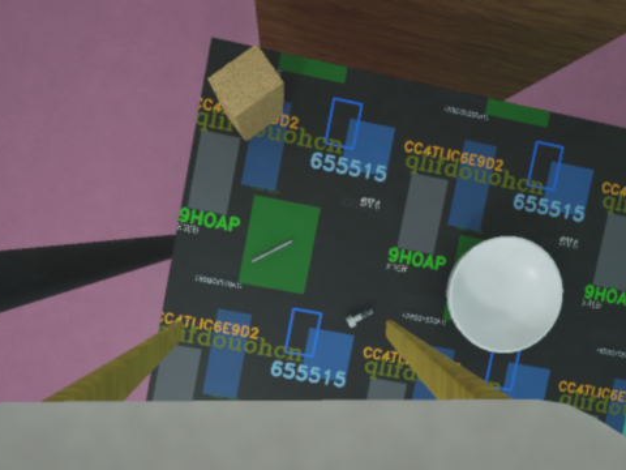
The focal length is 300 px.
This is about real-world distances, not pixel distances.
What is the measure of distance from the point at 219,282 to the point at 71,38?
152.9 cm

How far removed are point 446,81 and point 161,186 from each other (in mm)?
1148

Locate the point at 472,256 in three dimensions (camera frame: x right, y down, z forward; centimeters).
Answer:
(21.8, 3.1, 43.4)

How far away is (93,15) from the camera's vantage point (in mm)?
1230

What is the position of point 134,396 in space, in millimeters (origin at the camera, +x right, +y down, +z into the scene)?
(-815, 733, 1303)

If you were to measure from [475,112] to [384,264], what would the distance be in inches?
9.77

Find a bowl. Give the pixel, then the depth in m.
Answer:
(505, 294), 0.450 m

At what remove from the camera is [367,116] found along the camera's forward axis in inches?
16.63

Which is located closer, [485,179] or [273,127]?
[273,127]

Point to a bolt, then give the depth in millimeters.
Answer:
(357, 317), 419 millimeters

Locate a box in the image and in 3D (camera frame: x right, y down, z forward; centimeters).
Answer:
(249, 92), at (-6.9, -14.9, 31.1)

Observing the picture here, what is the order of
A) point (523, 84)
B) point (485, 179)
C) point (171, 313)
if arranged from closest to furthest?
point (171, 313) → point (485, 179) → point (523, 84)

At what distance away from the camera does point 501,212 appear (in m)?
0.449

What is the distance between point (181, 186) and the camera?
1.297 meters

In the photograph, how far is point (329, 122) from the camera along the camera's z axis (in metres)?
0.417

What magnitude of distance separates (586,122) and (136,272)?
148.2 cm

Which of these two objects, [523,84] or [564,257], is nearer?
[564,257]

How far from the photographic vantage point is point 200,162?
1.306 feet

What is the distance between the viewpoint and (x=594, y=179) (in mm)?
464

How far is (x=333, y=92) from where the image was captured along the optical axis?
0.416 m
